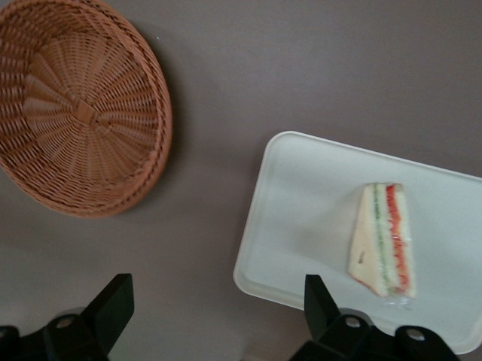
Q1. How far ahead of the fingertips, along the approach axis, is the tray at (301, 218)?
A1. 260 mm ahead.

Q2. Which way should the end effector shift to line up with the tray at (301, 218), left or right?
A2. Confirmed: right.

